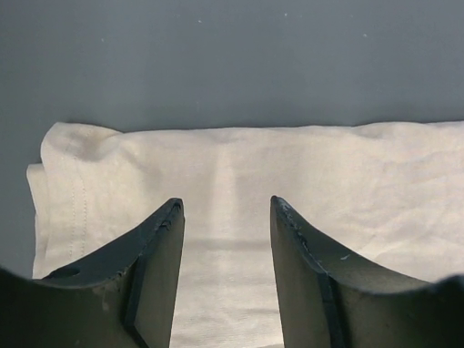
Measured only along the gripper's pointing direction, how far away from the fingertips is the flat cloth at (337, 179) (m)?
0.054 meters
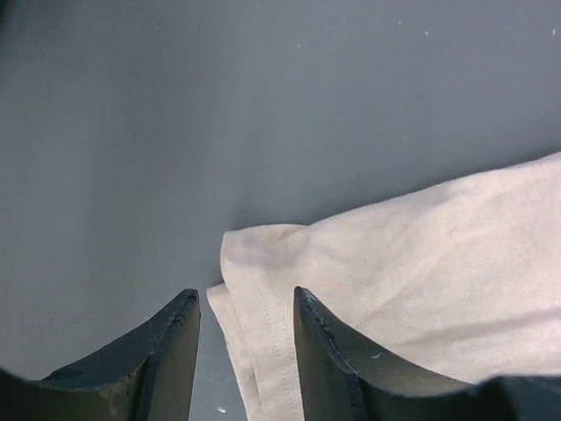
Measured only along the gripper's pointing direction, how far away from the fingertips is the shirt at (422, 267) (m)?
0.037 meters
